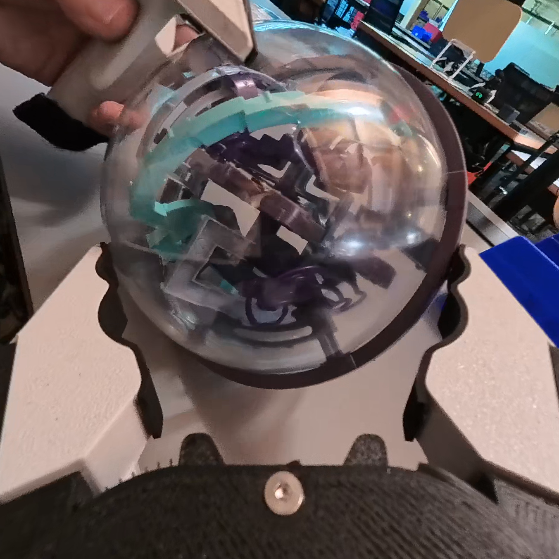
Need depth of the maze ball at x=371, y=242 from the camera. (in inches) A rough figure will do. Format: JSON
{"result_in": 4}
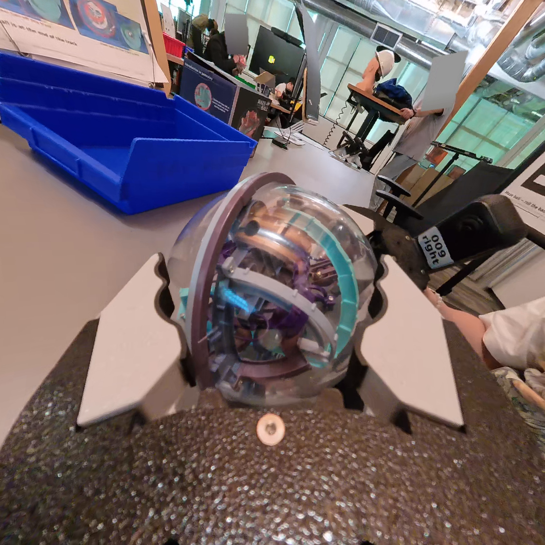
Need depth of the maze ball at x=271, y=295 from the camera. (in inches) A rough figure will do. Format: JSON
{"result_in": 5}
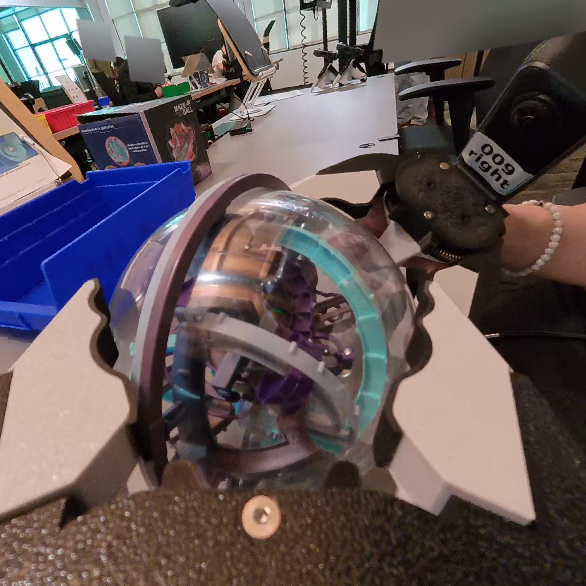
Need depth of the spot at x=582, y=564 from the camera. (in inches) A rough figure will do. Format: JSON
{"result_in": 2}
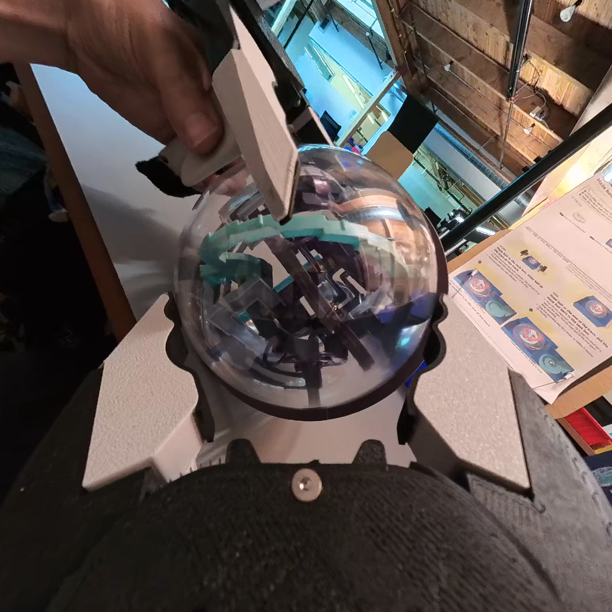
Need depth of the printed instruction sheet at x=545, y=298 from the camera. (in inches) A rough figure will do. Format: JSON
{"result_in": 20}
